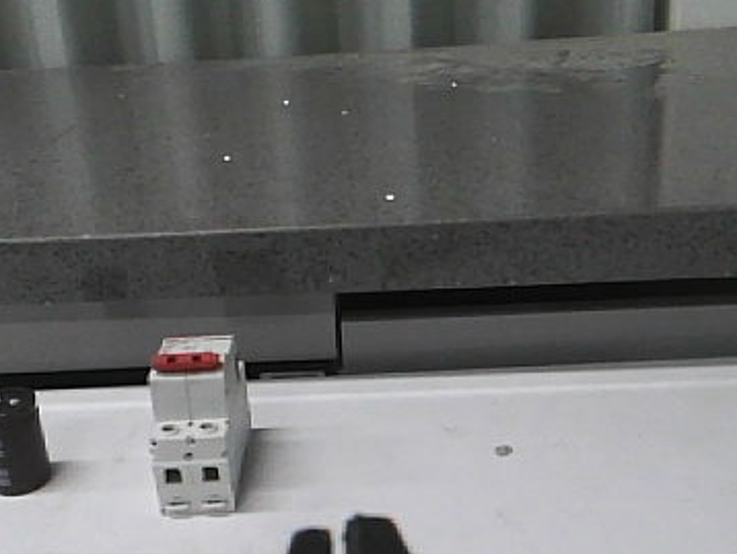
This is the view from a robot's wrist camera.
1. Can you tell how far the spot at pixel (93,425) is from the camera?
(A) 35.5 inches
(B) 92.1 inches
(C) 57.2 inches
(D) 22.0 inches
D
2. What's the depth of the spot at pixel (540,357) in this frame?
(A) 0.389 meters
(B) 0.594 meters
B
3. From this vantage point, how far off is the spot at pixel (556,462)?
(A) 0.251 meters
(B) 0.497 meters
B
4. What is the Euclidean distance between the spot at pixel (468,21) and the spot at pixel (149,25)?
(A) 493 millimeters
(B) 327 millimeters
B
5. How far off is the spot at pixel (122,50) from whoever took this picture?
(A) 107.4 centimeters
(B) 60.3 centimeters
A
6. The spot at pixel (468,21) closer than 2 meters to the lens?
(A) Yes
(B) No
A
